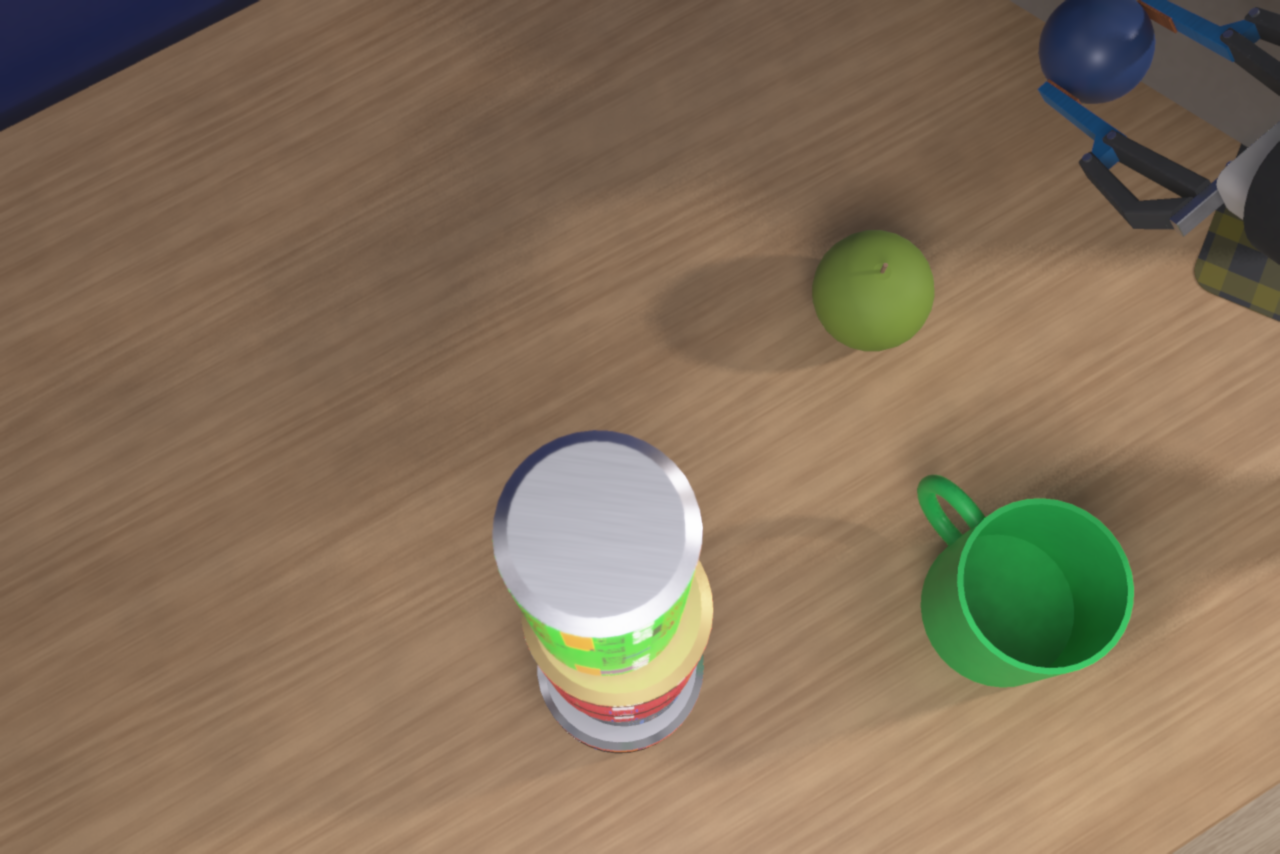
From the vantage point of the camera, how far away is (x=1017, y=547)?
2.642 ft

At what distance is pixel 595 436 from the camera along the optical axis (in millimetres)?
364

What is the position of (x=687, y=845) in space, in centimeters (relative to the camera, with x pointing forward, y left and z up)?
(76.8, -2.6, -22.6)

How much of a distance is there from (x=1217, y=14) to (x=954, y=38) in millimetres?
159

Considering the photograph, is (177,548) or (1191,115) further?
(1191,115)

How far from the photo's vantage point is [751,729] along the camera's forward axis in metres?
0.78

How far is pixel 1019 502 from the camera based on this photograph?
72.1 centimetres

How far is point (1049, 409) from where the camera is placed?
2.722ft

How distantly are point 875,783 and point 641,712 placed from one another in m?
0.28

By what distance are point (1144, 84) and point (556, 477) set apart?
0.66 m

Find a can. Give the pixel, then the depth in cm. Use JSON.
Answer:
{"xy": [599, 548], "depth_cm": 35.5}

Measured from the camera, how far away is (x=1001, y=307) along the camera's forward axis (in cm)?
84.5

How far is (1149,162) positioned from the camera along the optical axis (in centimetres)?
65.8

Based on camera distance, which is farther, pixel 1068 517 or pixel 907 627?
pixel 907 627

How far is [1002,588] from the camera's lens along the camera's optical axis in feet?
2.62

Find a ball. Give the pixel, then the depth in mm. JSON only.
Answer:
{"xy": [1097, 48], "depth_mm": 700}

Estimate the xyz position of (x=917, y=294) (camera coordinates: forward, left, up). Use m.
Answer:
(0.786, -0.153, 0.073)

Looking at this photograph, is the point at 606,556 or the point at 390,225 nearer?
the point at 606,556

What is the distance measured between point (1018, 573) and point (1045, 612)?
0.03 m
